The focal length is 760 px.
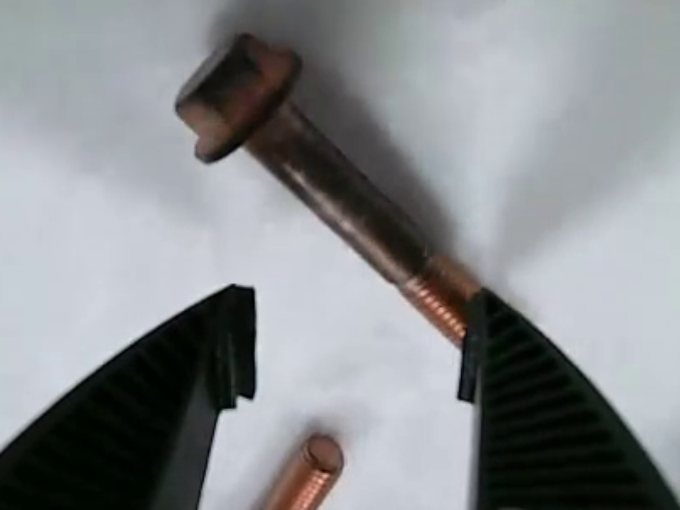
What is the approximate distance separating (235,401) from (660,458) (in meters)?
0.070

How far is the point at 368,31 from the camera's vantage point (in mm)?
100

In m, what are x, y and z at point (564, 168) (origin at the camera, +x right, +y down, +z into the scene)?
(0.031, -0.012, 0.106)

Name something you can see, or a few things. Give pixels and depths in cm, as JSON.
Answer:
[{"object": "copper bolt", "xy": [326, 178], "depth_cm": 10.8}]

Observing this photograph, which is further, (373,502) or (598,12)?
(373,502)

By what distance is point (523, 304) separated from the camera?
120 mm

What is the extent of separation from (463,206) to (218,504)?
0.280ft

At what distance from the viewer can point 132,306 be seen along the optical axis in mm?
134

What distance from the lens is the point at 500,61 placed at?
0.327ft

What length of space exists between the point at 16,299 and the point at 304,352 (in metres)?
0.054

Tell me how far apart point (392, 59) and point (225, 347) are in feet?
0.163

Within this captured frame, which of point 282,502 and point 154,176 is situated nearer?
point 154,176

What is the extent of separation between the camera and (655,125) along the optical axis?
0.101m

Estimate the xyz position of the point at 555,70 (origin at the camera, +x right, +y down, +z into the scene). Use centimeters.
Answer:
(2.8, -2.4, 9.9)

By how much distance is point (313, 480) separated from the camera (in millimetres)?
144

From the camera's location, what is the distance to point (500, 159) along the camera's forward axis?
0.107 m

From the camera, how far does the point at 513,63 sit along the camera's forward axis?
0.327ft

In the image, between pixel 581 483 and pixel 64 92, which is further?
pixel 64 92
